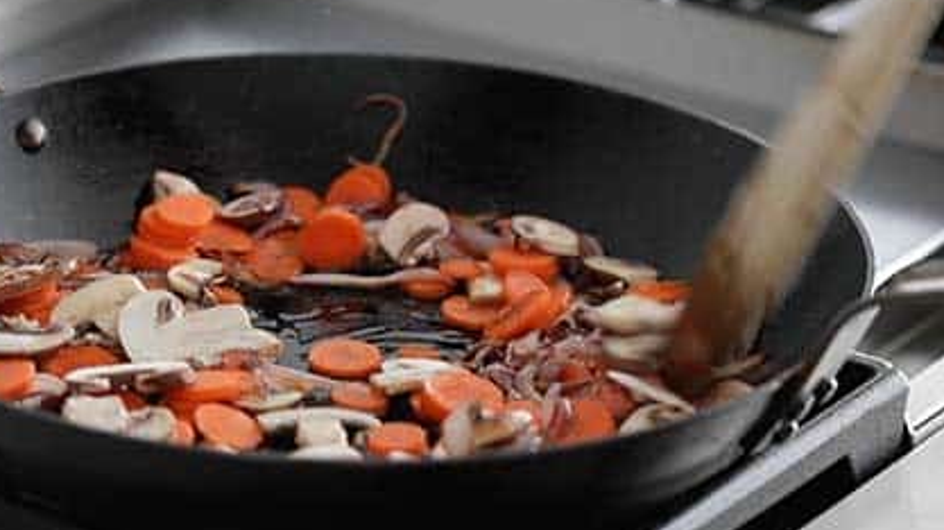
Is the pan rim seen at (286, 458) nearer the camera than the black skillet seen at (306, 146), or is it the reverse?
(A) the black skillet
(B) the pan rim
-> B
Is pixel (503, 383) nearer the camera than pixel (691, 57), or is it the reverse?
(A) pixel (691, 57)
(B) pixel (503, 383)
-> B
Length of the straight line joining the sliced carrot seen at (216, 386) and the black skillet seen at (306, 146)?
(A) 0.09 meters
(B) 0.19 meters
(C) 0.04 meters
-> B
